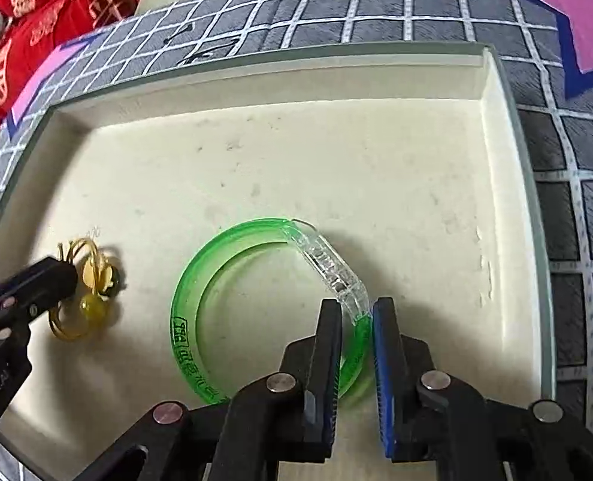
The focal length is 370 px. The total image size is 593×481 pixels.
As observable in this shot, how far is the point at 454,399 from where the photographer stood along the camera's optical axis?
0.217 feet

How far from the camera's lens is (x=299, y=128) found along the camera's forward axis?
17.8 cm

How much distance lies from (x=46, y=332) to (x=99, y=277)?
2.25 inches

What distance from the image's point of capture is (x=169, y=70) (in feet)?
0.613

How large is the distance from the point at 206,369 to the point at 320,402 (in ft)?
0.258

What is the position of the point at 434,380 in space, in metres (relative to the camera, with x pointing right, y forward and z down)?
(0.029, 0.073, 0.031)

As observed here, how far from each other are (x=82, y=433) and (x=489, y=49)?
0.860ft

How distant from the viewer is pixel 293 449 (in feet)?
0.213

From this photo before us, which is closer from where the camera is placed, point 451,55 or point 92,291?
point 451,55

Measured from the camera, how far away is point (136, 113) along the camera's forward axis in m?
0.214

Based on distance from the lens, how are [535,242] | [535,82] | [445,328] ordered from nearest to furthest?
[535,242], [445,328], [535,82]

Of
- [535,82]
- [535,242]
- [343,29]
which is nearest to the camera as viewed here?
[535,242]

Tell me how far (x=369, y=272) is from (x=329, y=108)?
0.294ft

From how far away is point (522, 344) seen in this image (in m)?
0.097

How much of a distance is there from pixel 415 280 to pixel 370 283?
1.7cm

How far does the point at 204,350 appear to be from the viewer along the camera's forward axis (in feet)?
0.462

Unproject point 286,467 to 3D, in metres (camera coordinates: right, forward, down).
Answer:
(-0.007, 0.116, 0.082)

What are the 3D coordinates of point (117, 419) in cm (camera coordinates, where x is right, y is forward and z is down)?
(-8.4, 13.9, 8.1)

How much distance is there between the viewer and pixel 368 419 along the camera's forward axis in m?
0.116

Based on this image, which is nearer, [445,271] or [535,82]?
[445,271]

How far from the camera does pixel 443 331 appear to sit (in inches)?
4.78

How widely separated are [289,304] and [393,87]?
11.3cm

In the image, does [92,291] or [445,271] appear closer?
[445,271]
